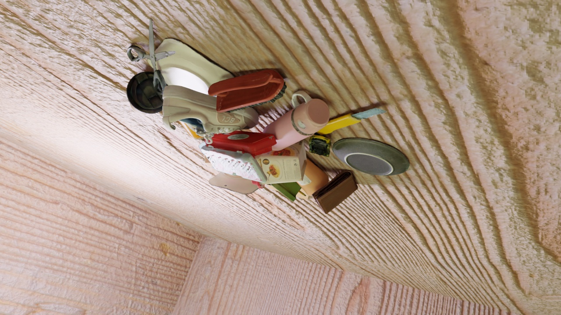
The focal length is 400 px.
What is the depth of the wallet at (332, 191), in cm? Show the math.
Opposite edges: (318, 205), (354, 176)
Actual span across the view ≈ 12.4 cm
Span in the image = √((354 - 318)² + (205 - 176)²) = 46 px
Depth = focal length · actual span / span in the image = 400 · 12.4 / 46 = 107.8 cm
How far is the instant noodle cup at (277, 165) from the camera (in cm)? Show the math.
Opposite edges: (257, 162), (305, 151)
Actual span across the view ≈ 12.1 cm
Span in the image = √((305 - 257)² + (162 - 151)²) = 49 px
Depth = focal length · actual span / span in the image = 400 · 12.1 / 49 = 98.8 cm
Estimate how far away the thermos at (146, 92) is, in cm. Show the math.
Opposite edges: (145, 71), (145, 113)
Actual span across the view ≈ 9.5 cm
Span in the image = 113 - 71 = 42 px
Depth = focal length · actual span / span in the image = 400 · 9.5 / 42 = 90.5 cm
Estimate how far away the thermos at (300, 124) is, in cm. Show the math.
Opposite edges: (318, 98), (274, 151)
Actual span across the view ≈ 14.1 cm
Span in the image = √((318 - 274)² + (151 - 98)²) = 69 px
Depth = focal length · actual span / span in the image = 400 · 14.1 / 69 = 81.7 cm
